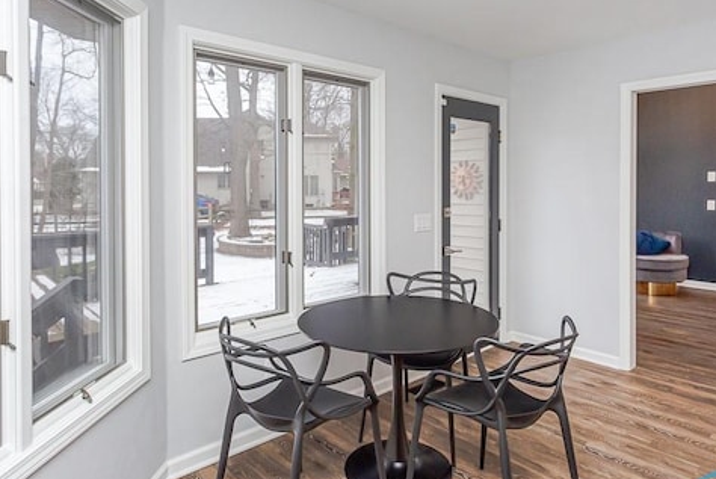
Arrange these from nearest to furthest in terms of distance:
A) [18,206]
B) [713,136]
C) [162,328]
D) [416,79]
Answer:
1. [18,206]
2. [162,328]
3. [416,79]
4. [713,136]

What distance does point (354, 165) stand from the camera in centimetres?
333

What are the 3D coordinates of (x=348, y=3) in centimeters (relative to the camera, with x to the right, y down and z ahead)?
(-6, -139, 303)

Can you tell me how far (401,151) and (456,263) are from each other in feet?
3.61

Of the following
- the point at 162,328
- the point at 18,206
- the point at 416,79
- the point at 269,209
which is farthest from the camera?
the point at 416,79

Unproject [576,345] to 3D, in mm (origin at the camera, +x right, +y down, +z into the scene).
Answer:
(1756, 847, 4230)

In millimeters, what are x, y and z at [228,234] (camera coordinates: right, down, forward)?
(-675, -26, 2743)

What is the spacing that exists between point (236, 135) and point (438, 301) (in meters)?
1.43

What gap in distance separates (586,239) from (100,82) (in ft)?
11.5

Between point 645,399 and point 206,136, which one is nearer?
point 206,136

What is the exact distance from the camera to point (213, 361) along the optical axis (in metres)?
2.65

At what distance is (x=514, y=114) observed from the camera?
14.5ft

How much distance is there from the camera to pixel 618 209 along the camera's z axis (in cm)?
387

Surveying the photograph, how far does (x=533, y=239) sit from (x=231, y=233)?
2.69 m

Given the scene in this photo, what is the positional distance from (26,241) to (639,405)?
3.40 metres

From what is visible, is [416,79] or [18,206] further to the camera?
[416,79]

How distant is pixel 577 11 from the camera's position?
10.4 feet

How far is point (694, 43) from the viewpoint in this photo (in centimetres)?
343

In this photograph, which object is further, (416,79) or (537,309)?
(537,309)

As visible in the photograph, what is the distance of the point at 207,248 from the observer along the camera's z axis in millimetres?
2666

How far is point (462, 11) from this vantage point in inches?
125

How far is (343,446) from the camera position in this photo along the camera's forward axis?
2.79m

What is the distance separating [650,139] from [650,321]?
10.8 feet
